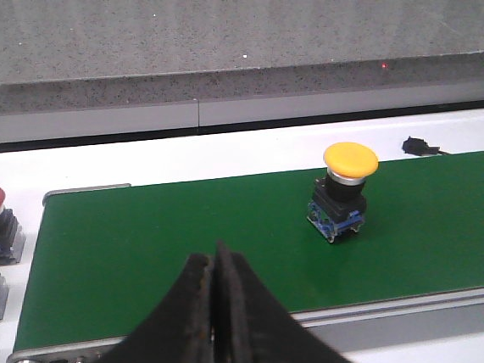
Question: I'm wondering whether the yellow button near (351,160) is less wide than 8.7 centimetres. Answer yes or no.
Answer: yes

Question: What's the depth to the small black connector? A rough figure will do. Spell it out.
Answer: fifty-four centimetres

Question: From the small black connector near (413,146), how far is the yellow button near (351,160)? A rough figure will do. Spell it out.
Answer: twenty-eight centimetres

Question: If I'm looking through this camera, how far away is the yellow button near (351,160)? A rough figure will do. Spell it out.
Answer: thirty-one centimetres

